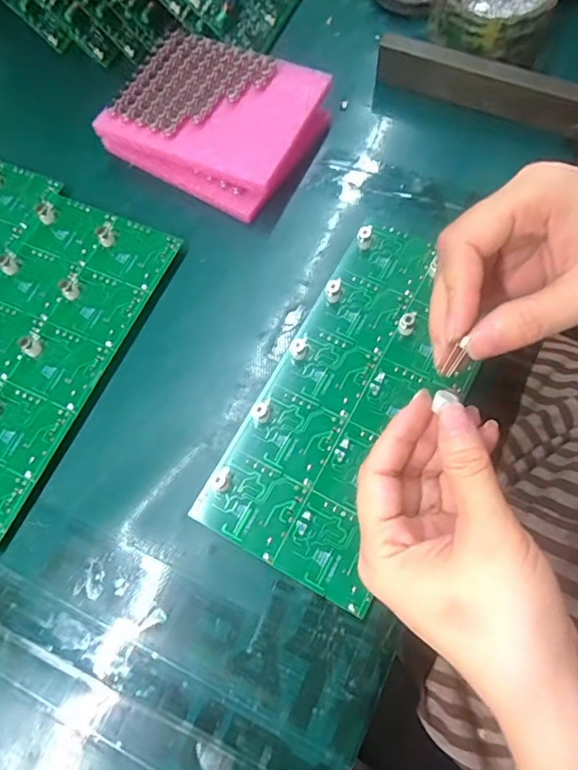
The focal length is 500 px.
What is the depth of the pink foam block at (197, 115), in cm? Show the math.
Edge pixels: (137, 73), (303, 158)
Real size ≈ 13.9 cm
Size in the image = √((303 − 137)² + (158 − 73)²) = 186 px
Depth = focal length × real size / size in the image = 500 × 13.9 / 186 = 37.4 cm
